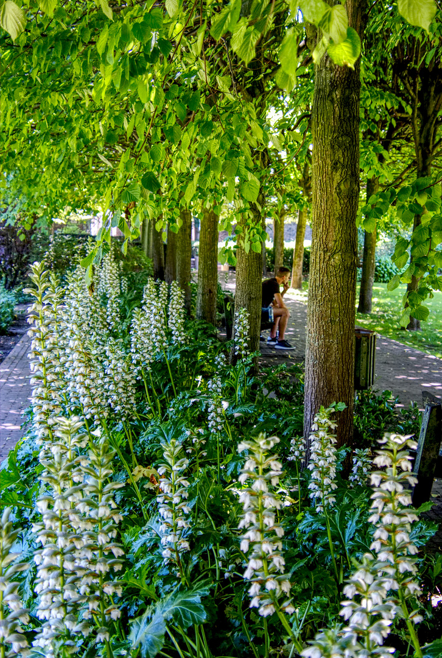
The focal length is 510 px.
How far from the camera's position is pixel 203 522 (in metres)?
2.75

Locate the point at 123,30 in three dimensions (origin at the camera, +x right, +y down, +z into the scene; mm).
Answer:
(-485, -1481, 2545)

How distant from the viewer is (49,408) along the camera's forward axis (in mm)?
2857

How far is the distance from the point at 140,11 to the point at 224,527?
2952mm

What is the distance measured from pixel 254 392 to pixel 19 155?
5113 millimetres

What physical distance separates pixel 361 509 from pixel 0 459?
448 centimetres

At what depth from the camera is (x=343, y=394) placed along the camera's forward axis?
13.2ft

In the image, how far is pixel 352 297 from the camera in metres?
4.00

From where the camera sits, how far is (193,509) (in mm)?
3293

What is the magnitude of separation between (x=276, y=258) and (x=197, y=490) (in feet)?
58.3

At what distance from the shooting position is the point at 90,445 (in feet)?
6.10

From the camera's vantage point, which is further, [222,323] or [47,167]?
[222,323]

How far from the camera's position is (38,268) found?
134 inches

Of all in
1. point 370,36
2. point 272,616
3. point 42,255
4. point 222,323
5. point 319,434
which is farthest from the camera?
point 42,255

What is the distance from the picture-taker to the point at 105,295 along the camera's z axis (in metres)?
11.3

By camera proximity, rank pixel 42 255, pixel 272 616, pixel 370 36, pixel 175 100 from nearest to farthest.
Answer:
pixel 272 616, pixel 175 100, pixel 370 36, pixel 42 255

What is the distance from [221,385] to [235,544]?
205 cm

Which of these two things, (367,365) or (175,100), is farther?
(367,365)

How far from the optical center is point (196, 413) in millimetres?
4492

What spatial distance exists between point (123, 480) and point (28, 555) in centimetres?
86

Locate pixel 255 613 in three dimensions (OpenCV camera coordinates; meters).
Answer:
(0.16, 1.34, 2.42)

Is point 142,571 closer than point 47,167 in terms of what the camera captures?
Yes

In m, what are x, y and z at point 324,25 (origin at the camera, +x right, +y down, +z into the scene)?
(0.33, -0.97, 1.63)
